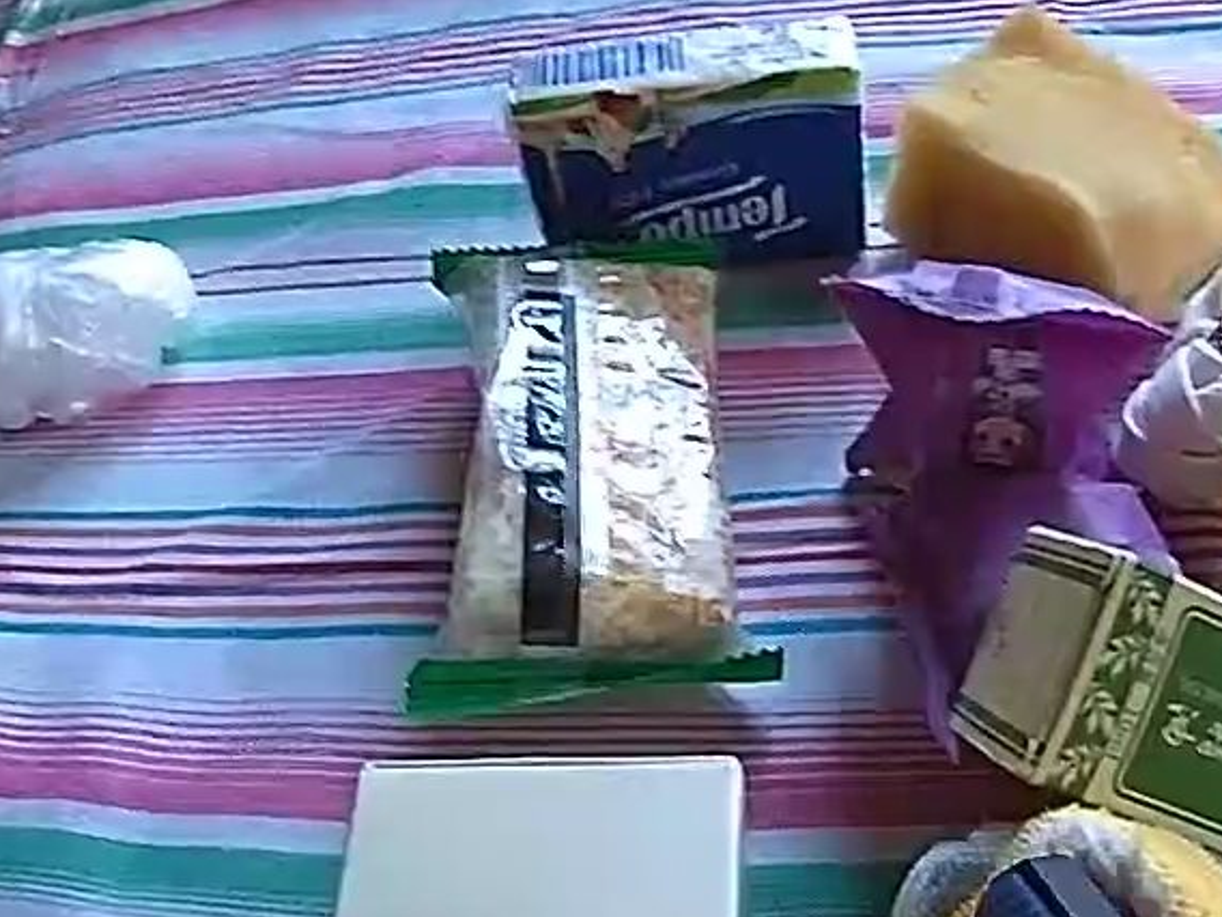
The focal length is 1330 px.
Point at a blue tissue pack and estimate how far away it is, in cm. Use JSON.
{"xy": [689, 140], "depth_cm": 26.8}
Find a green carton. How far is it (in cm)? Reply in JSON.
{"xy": [1216, 711], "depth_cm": 14.6}
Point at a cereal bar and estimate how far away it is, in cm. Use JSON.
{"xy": [592, 474], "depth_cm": 23.4}
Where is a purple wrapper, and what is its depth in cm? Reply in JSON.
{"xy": [990, 431], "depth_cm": 20.3}
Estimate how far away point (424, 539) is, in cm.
26.8
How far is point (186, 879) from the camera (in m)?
0.230
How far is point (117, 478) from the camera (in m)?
0.302
